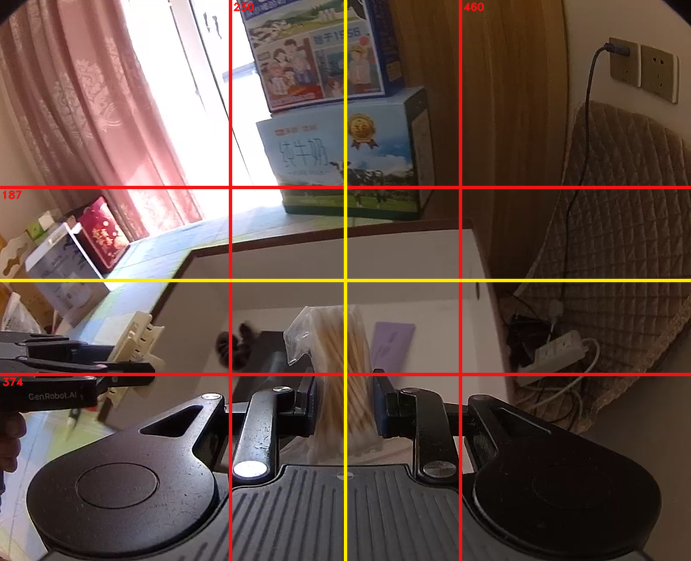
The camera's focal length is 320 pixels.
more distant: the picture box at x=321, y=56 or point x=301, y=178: Point x=301, y=178
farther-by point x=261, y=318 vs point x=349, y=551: 0.39 metres
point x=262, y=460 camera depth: 0.06 metres
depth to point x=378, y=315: 0.39 metres
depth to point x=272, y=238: 0.35 metres
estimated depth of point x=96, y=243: 0.60 metres
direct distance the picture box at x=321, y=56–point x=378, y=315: 0.39 metres
